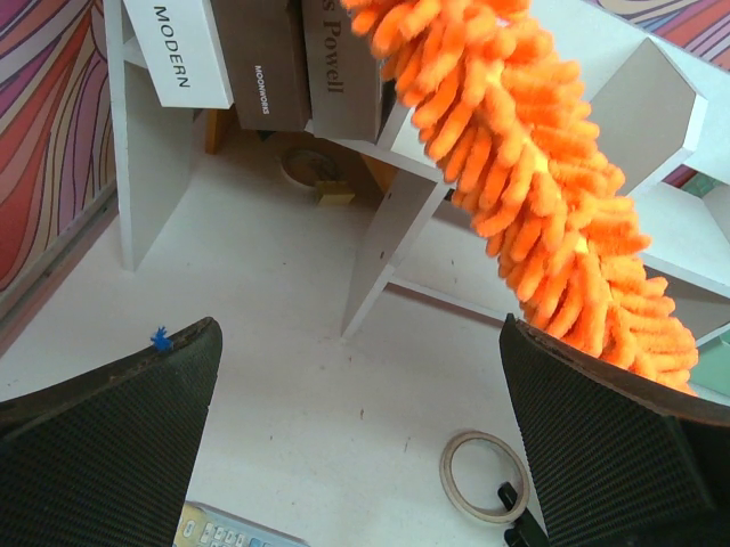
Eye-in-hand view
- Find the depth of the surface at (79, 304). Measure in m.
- About 0.431m
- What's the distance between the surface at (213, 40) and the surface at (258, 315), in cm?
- About 31.4cm
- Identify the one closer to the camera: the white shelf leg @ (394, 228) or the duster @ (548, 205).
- The duster
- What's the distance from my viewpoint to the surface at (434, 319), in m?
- About 0.581m
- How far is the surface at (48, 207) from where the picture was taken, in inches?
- About 19.0in
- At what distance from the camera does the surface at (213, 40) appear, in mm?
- About 231mm
